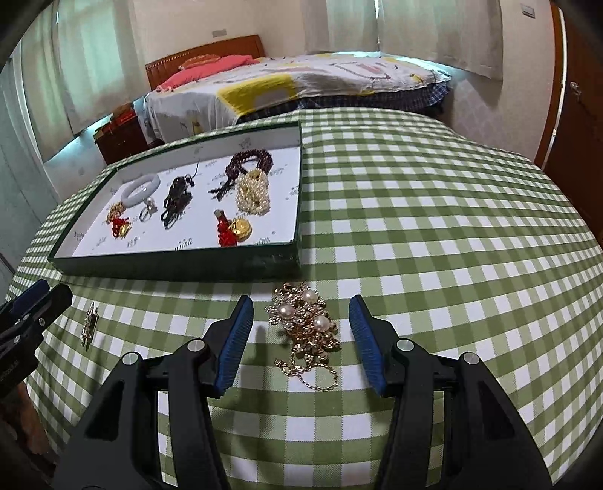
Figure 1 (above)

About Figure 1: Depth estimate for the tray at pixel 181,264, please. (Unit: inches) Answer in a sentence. The depth at the tray at pixel 181,264 is 5.7 inches.
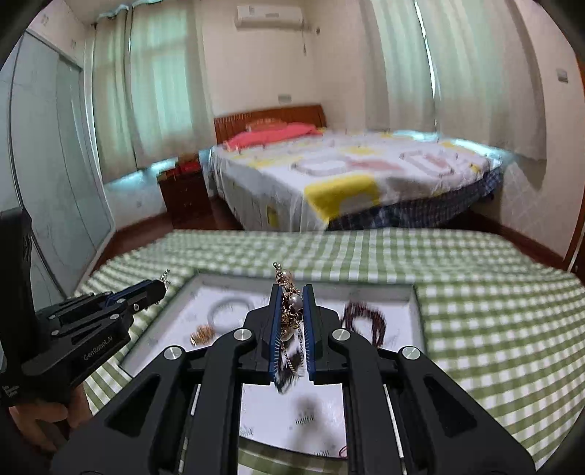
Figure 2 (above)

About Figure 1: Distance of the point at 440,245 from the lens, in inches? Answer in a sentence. The point at 440,245 lies at roughly 6.3 inches from the camera.
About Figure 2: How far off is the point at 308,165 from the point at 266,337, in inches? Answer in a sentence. Between the point at 266,337 and the point at 308,165, the distance is 29.1 inches.
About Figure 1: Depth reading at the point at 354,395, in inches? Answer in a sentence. The point at 354,395 is at a depth of 3.9 inches.
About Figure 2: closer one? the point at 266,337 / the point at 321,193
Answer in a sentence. For the point at 266,337 versus the point at 321,193, closer to the camera is the point at 266,337.
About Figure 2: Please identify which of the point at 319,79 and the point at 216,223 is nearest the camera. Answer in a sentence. Looking at the point at 319,79 and the point at 216,223, what sits nearer the lens is the point at 216,223.
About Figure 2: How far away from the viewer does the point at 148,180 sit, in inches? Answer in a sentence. The image puts the point at 148,180 at a depth of 79.6 inches.
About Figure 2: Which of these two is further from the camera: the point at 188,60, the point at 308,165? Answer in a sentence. Looking at the point at 188,60 and the point at 308,165, the one further back is the point at 188,60.
